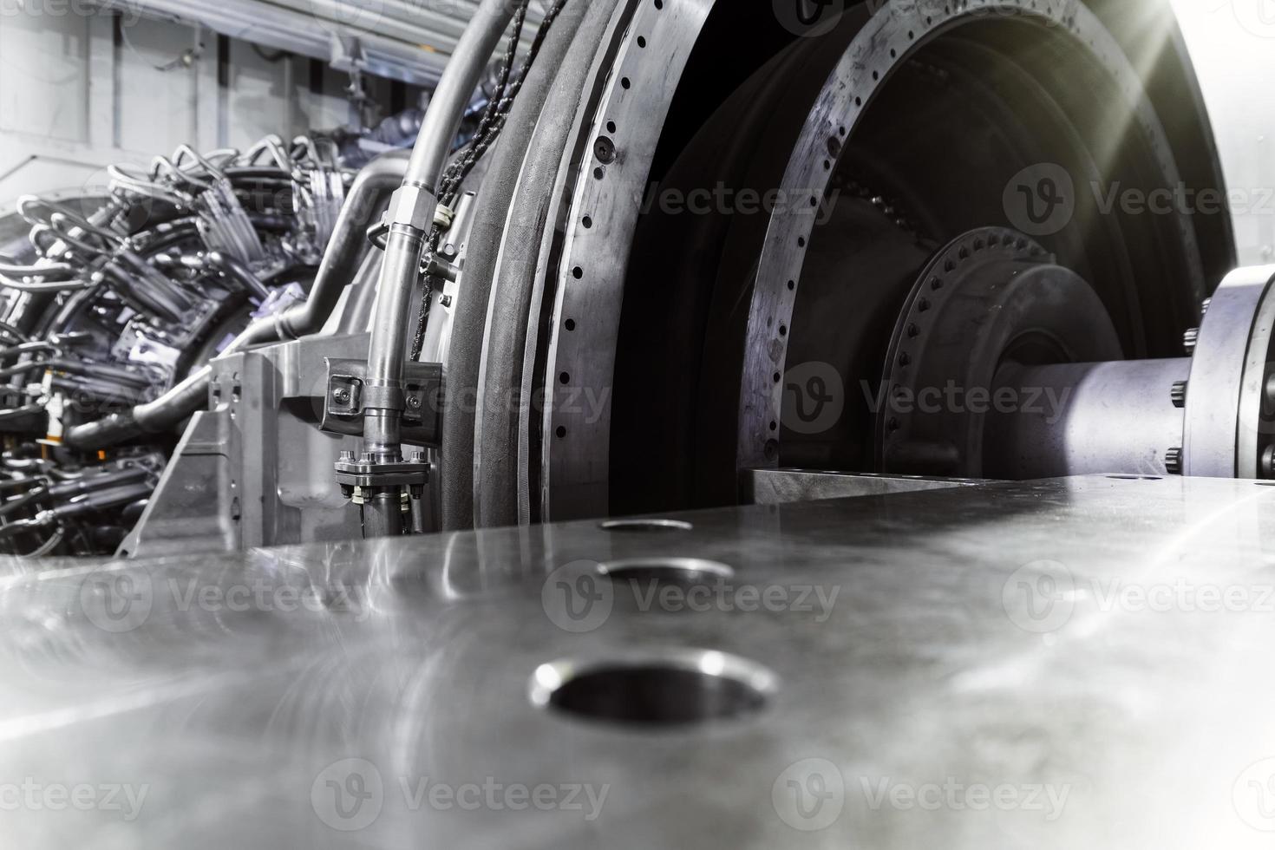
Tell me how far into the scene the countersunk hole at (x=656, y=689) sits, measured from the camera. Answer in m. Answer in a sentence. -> The distance between the lens and the countersunk hole at (x=656, y=689) is 0.259 m.
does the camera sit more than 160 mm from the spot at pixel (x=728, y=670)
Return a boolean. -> True
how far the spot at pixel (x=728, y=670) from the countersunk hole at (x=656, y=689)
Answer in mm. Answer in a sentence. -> The distance separating the spot at pixel (x=728, y=670) and the countersunk hole at (x=656, y=689) is roughly 19 mm.
